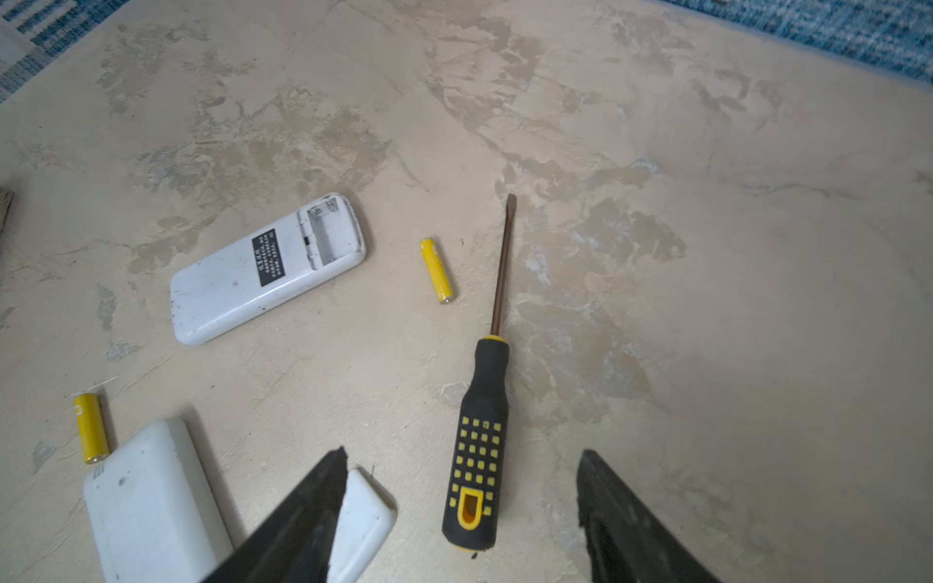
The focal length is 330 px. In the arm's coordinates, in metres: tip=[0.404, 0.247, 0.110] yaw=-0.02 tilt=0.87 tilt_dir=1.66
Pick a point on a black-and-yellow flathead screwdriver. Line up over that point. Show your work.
Black-and-yellow flathead screwdriver: pixel (479, 434)
Where the gripper would land: (476, 459)
Error right in the image ~ 0.001 m
Error up in the image ~ 0.010 m
Image right, in the arm's axes = (cos(yaw), sin(yaw)) = (cos(-0.02), sin(-0.02)) = (1.000, -0.020)
Image up, in the arm's axes = (-sin(yaw), cos(yaw)) = (0.020, 1.000)
Move = error right * image right + error up * image up = 0.001 * (1.000, -0.020) + 0.010 * (0.020, 1.000) = (0.001, 0.010) m
New position = tip + move = (0.404, 0.247) + (0.001, 0.010) = (0.405, 0.257) m
Length of the move = sqrt(0.001**2 + 0.010**2) = 0.010 m
Lined up before the move (within 0.02 m)? 0.010 < 0.02, so yes
